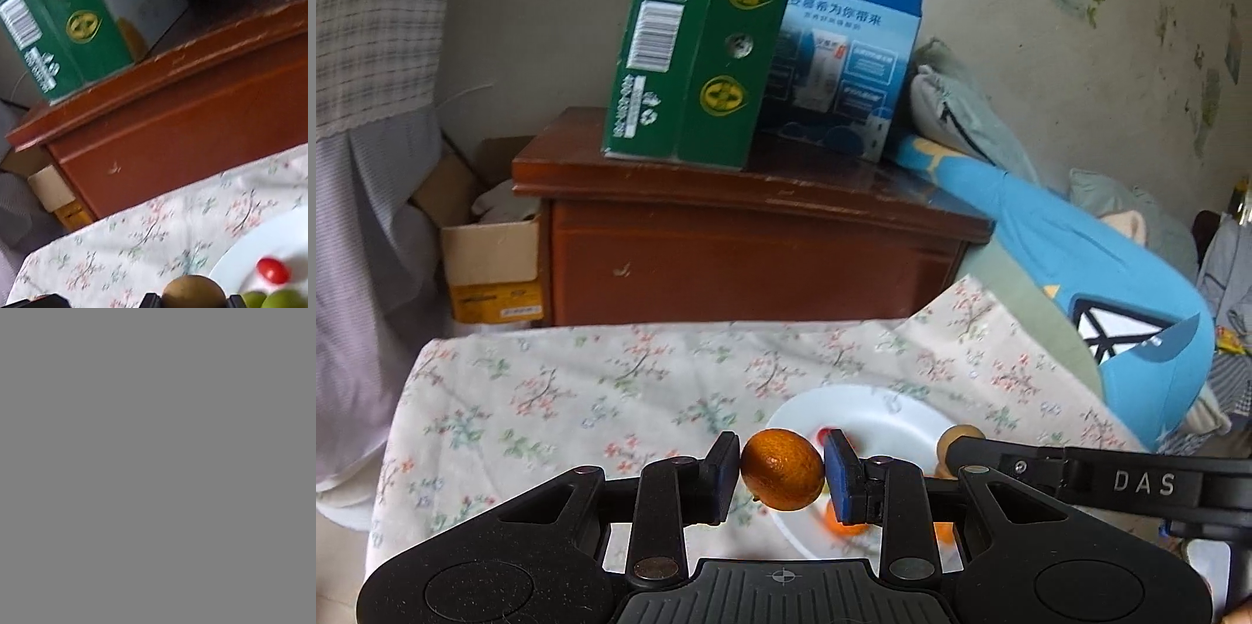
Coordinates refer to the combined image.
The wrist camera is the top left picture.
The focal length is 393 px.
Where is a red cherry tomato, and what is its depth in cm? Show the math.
Location: (272, 269)
Endpoints: (258, 260), (288, 280)
Size in pixels = sqrt((288 - 258)^2 + (280 - 260)^2) = 36 px
True size: about 2.8 cm
Depth = focal length * true size / size in pixels = 393 * 2.8 / 36 = 30.6 cm
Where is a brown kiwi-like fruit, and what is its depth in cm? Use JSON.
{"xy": [195, 303], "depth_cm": 13.9}
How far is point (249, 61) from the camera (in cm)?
35.3
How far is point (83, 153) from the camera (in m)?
0.429
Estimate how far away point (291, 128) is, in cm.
39.9
